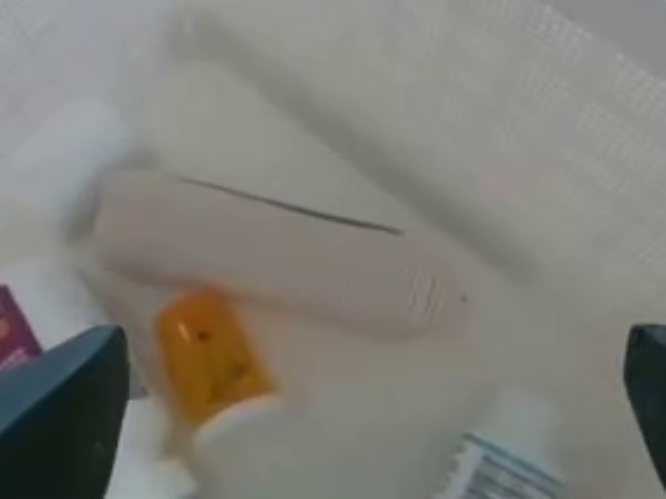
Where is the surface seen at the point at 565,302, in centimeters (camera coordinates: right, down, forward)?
(11.7, 2.7, 38.6)

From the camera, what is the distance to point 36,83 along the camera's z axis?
34.6 cm

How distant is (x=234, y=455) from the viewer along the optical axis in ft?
1.249

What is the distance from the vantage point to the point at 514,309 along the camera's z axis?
0.397m

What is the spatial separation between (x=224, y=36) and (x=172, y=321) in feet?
0.499

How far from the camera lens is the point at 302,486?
0.375m

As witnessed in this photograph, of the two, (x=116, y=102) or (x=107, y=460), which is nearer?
(x=107, y=460)

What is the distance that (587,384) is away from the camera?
0.382 m

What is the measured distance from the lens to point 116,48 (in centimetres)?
38.3

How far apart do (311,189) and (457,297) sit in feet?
0.319

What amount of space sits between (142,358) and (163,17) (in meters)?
0.178

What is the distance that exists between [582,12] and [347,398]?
0.732ft

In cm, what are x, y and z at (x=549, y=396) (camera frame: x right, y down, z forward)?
(10.7, 7.3, 38.0)

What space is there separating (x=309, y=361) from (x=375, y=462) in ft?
0.198

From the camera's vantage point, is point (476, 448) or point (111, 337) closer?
point (111, 337)

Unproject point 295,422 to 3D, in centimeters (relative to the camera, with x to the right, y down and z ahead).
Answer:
(-1.9, 8.7, 38.5)

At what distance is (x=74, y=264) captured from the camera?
1.331 feet

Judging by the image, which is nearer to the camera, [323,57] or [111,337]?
[111,337]

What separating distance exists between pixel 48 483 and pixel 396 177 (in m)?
0.329

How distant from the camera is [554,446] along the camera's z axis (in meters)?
0.367

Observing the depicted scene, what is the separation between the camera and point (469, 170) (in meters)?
0.354
